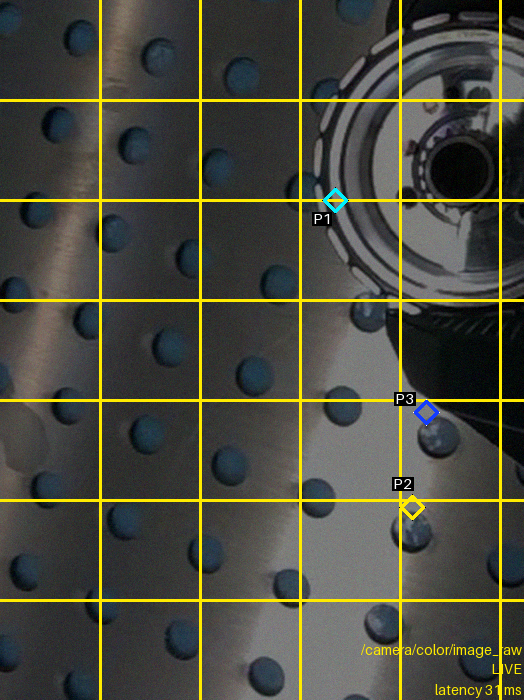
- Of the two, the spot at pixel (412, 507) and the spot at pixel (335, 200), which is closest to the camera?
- the spot at pixel (335, 200)
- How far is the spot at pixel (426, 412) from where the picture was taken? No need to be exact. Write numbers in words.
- one hundred thirty-three millimetres
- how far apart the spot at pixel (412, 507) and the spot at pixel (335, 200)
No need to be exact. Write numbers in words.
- sixty-four millimetres
